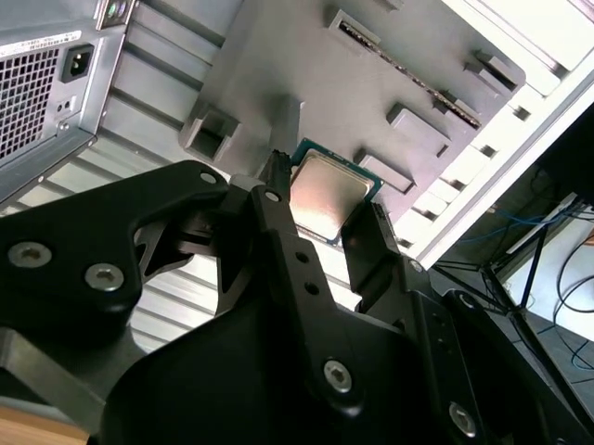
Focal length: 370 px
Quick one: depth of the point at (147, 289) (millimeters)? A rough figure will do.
approximately 426 millimetres
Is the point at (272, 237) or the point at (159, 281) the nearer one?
the point at (272, 237)
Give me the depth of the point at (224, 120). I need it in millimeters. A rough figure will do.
approximately 304 millimetres
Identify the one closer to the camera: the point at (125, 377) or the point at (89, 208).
the point at (125, 377)
